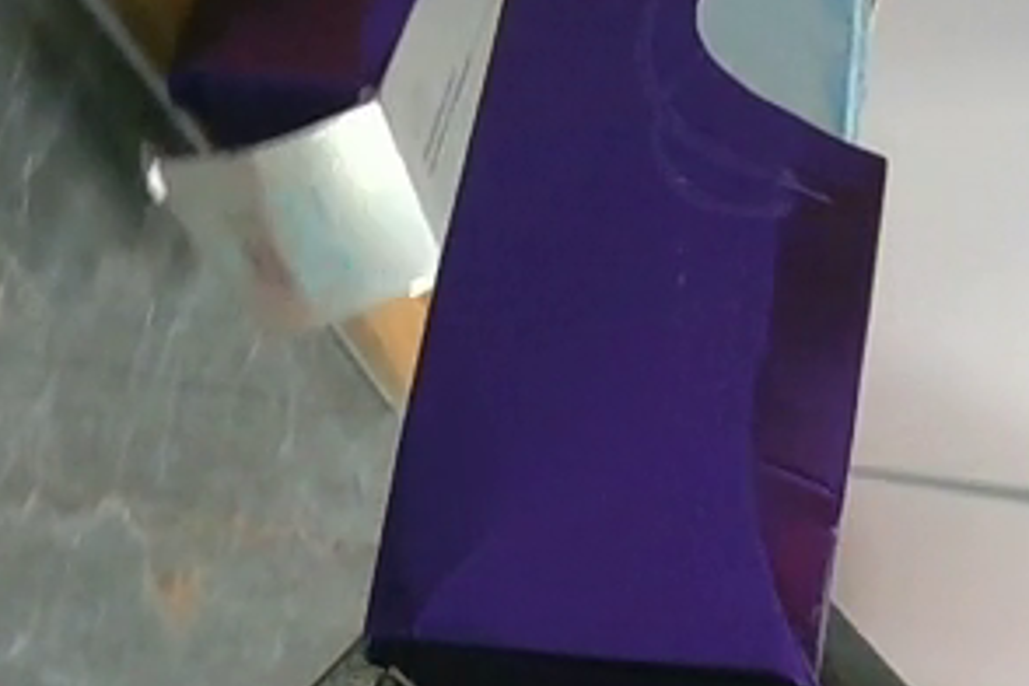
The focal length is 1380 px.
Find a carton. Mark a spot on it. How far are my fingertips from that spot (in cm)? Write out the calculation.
Where the fingertips would meet: at (610, 615), depth ~ 14.9 cm
Carton: at (600, 586), depth ~ 11.3 cm
Forward = object depth - fingertip depth = 11.3 - 14.9 = -3.6 cm
Right of the fingertips ~ 0.0 cm
Down from the fingertips ~ -0.7 cm
Distance = sqrt(forward**2 + right**2 + down**2) = sqrt((-3.6)**2 + 0.0**2 + (-0.7)**2) = 3.7 cm
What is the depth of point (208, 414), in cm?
27.8
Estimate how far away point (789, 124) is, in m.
0.13
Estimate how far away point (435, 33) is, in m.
0.24
